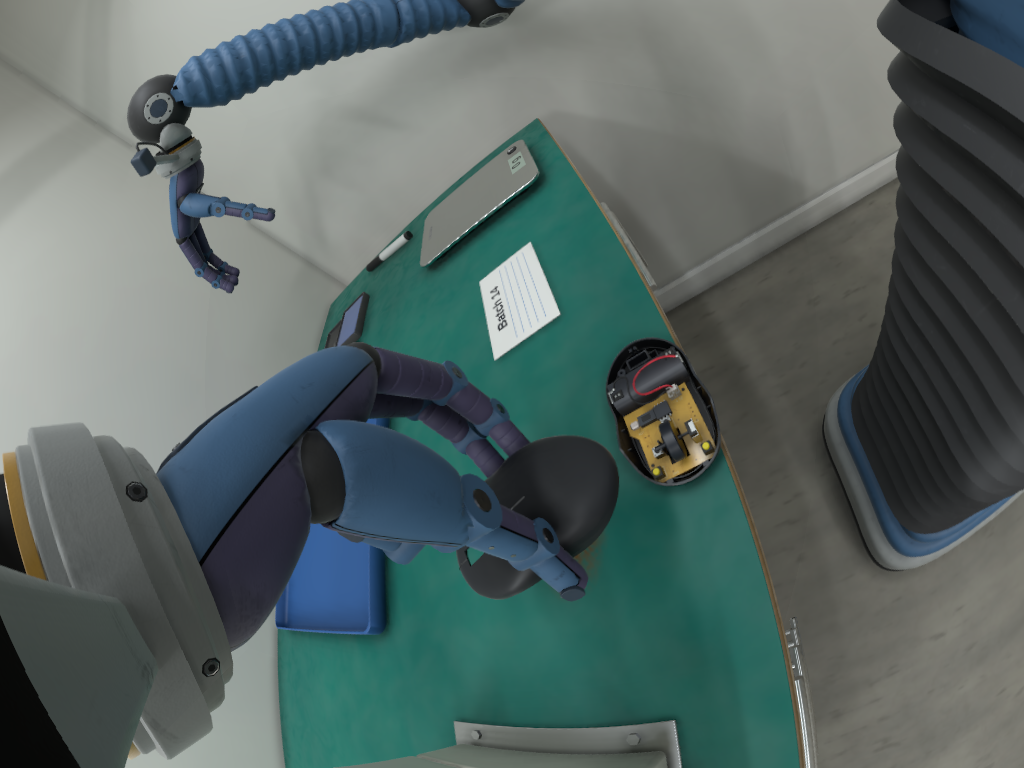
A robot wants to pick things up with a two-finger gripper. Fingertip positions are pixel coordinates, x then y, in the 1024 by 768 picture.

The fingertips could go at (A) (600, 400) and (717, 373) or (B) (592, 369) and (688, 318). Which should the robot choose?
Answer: A

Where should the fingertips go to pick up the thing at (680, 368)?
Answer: [[606, 436], [721, 377]]

